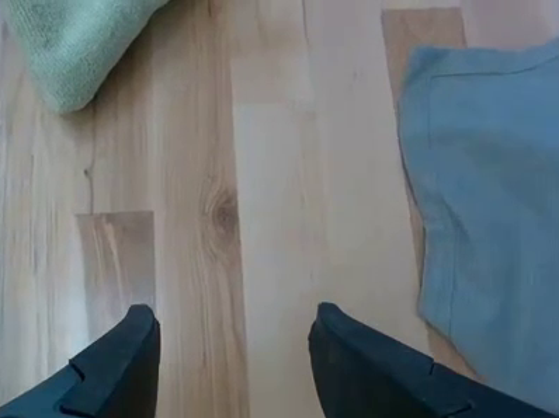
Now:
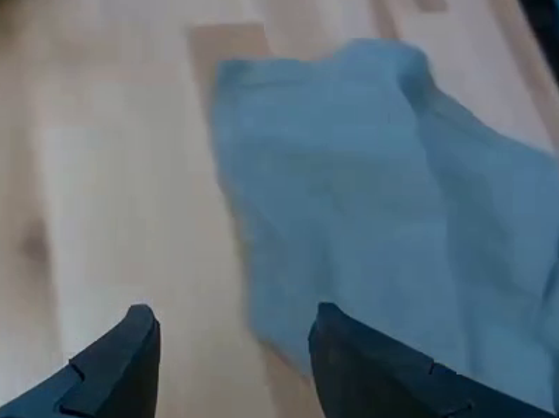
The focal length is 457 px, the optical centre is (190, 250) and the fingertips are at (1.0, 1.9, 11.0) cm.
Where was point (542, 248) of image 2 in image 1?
out of view
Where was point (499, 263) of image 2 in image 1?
out of view
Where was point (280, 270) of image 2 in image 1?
[459, 259]
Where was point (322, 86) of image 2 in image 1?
[530, 77]
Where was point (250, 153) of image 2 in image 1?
[441, 142]
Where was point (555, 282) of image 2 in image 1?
out of view
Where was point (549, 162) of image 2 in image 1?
out of view
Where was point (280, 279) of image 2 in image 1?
[458, 269]
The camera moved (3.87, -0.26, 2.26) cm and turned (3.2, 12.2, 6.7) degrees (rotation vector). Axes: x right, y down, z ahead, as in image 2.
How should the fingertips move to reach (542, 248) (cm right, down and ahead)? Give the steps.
Match in image 1: out of view, so can't triangulate
Depth by eye ≈ 20.6 cm
Right of the camera ≈ 16.1 cm
Down from the camera ≈ -0.1 cm
From the fingertips = (right, down, depth) - fingertips = (16.1, -0.1, 20.6) - (1.0, 1.9, 11.0) = (15.1, -2.0, 9.6) cm
Is that point where the fingertips would close? no
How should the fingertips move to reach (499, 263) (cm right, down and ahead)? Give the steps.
Match in image 1: out of view, so can't triangulate
Depth by eye ≈ 20.3 cm
Right of the camera ≈ 13.9 cm
Down from the camera ≈ 0.5 cm
From the fingertips = (right, down, depth) - fingertips = (13.9, 0.5, 20.3) - (1.0, 1.9, 11.0) = (12.9, -1.4, 9.3) cm
Is that point where the fingertips would close? no
